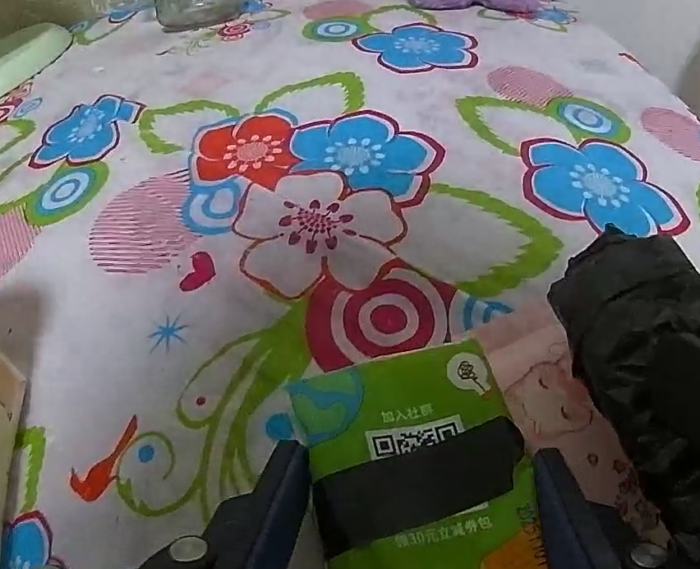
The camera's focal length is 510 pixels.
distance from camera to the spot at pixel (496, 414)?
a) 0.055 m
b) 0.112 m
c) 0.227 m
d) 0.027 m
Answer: b
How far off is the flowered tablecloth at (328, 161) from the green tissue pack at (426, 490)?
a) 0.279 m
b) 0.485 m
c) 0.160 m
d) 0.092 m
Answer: c
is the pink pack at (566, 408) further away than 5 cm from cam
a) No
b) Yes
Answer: b
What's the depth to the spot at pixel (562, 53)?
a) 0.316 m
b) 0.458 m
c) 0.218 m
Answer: a
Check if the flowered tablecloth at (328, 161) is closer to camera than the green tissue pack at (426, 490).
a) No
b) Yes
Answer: a
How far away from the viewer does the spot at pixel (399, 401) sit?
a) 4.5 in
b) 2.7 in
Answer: a
